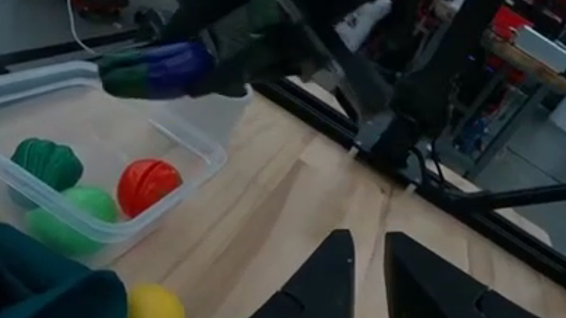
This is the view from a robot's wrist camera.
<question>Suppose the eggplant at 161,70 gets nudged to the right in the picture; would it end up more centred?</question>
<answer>yes</answer>
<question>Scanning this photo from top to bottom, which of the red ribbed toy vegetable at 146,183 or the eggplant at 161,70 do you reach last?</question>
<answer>the red ribbed toy vegetable</answer>
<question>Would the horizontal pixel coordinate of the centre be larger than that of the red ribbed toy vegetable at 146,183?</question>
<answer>yes</answer>
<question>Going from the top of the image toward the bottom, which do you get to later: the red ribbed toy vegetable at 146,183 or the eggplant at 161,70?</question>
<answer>the red ribbed toy vegetable</answer>
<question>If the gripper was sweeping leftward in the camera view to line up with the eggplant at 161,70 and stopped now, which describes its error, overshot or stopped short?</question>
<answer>stopped short</answer>
